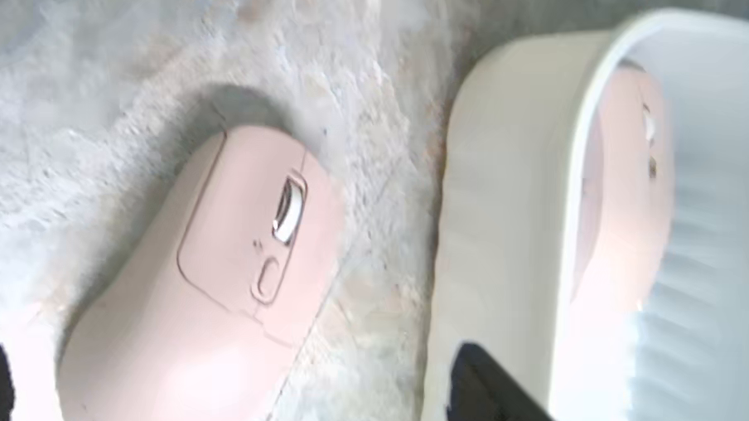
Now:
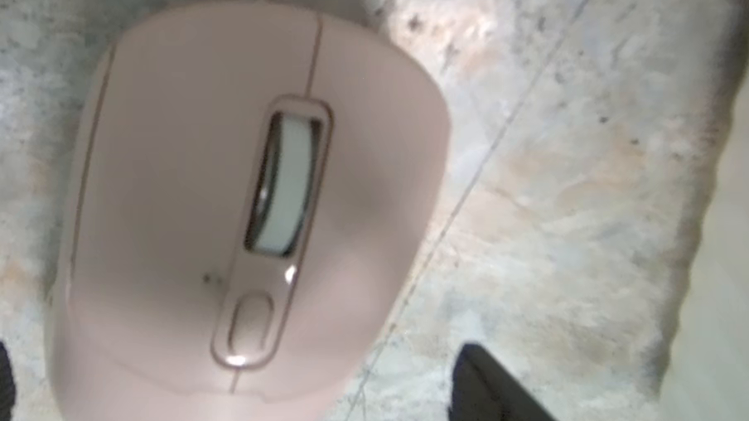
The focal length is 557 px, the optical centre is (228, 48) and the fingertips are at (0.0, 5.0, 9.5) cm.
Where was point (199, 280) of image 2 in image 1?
[250, 243]
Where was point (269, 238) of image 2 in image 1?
[281, 234]
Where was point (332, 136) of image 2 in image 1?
[306, 198]
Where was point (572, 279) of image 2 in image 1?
[367, 392]
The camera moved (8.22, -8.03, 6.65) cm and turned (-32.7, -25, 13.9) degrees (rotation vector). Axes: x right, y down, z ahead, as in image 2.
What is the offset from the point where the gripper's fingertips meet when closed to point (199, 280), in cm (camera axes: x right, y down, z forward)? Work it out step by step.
Same point in image 1: (250, 243)
Lens distortion: small
Corrected for the turn = (250, 243) rotated by (32.7, 25, -13.9) degrees = (527, -129)
Disparity in y = -129 - 280 = -409 px
Pixels from centre = -129 - 48 = -177 px
Depth = (focal length * move down - pixels from centre * move ahead) / disparity = (557 * (-8.03) - (-177) * 6.65) / (-409) = (-4472.71 - (-1177.05)) / (-409) = -3295.66 / (-409) = 8.1 cm
Right of the camera ~ -0.4 cm
Down from the camera ~ 3.1 cm
Offset = (right, down, depth) - fingertips = (-0.4, 3.1, 8.1) - (0.0, 5.0, 9.5) = (-0.4, -1.9, -1.4) cm
Between the fingers? no
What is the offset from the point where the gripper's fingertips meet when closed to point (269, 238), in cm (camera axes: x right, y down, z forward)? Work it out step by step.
Same point in image 1: (281, 234)
Lens distortion: small
Corrected for the turn = (281, 234) rotated by (32.7, 25, -13.9) degrees = (567, -148)
Disparity in y = -148 - 238 = -386 px
Pixels from centre = -148 - 48 = -196 px
Depth = (focal length * move down - pixels from centre * move ahead) / disparity = (557 * (-8.03) - (-196) * 6.65) / (-386) = (-4472.71 - (-1303.4)) / (-386) = -3169.31 / (-386) = 8.2 cm
Right of the camera ~ 0.6 cm
Down from the camera ~ 2.6 cm
Offset = (right, down, depth) - fingertips = (0.6, 2.6, 8.2) - (0.0, 5.0, 9.5) = (0.6, -2.4, -1.3) cm
Between the fingers? no
